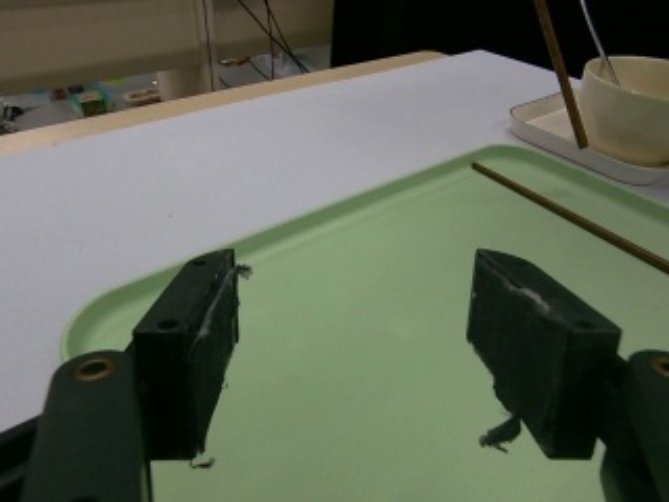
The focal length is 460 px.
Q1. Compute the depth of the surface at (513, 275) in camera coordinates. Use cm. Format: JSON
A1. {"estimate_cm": 9}

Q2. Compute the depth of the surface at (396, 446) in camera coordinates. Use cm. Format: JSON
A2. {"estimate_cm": 19}

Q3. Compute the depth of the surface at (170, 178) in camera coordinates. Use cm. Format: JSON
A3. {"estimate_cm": 35}

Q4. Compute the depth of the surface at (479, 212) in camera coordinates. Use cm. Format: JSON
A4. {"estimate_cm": 33}

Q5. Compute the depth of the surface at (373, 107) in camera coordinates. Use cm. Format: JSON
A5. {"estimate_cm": 48}

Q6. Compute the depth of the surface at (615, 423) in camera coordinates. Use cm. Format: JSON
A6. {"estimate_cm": 7}

